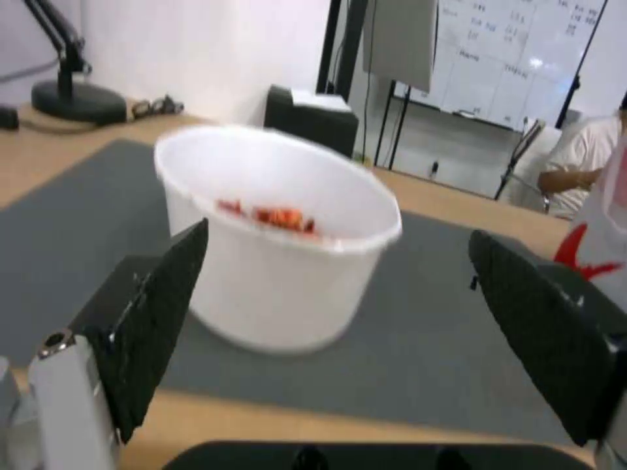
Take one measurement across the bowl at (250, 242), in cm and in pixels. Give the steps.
Real span ≈ 21.7 cm
Edge pixels: (208, 328), (302, 140)
Span in the image = √((302 − 208)² + (328 − 140)²) = 210 px
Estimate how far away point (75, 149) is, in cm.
45.8
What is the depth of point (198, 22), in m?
0.693
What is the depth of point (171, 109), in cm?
70.7
